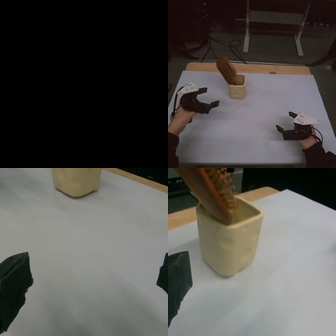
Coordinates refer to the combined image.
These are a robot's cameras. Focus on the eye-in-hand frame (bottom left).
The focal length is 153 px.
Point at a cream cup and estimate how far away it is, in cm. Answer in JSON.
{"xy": [77, 180], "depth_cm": 28.5}
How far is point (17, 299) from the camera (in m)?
0.07
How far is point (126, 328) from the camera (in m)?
0.15
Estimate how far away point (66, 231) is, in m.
0.24
